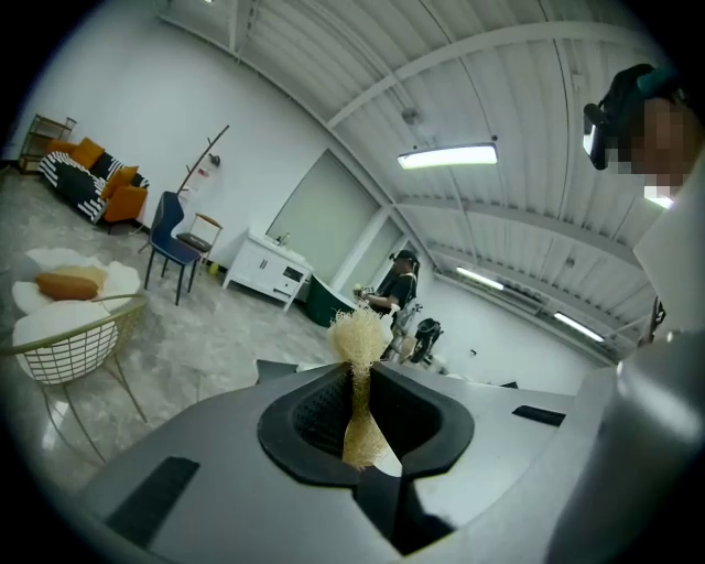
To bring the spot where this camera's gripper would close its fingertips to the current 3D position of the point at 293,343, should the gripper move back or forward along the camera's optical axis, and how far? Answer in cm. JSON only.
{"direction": "forward", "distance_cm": 173.6}

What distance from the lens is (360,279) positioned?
392.9cm

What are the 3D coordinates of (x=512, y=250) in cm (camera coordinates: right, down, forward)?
(275.5, -54.8, 234.1)

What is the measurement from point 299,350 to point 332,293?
116.9 cm

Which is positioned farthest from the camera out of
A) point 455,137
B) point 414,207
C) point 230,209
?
point 414,207

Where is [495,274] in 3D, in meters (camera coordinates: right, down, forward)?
(3.031, -0.139, 3.117)

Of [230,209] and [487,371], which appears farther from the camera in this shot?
[487,371]

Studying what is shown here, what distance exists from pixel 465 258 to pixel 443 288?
153.0 centimetres

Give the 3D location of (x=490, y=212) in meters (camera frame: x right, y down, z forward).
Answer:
(1.826, -0.960, 1.864)

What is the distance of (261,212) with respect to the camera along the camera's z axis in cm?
219.3

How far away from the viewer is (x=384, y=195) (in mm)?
3295

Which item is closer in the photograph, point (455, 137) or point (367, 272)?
point (455, 137)

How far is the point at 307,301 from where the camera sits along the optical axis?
2900 mm

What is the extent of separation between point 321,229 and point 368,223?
110.1 centimetres

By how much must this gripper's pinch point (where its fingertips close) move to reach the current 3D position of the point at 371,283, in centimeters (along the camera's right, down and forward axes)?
(31.5, 1.2, 407.9)

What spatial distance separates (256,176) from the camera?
1942 mm

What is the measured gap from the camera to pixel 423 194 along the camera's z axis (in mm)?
2724

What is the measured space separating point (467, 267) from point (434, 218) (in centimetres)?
163.7

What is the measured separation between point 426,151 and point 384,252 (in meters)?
2.687

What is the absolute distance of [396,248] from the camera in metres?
4.113

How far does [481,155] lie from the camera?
1.079 metres

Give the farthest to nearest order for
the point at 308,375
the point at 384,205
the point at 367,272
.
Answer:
the point at 367,272, the point at 384,205, the point at 308,375

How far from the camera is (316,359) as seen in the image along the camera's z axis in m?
1.839

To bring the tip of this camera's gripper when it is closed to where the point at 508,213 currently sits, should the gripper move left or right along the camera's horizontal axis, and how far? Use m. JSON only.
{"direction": "right", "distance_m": 1.969}

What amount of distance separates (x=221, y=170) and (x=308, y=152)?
132.7 cm

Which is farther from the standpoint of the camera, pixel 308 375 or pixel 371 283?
pixel 371 283

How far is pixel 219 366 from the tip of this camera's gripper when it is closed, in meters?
1.437
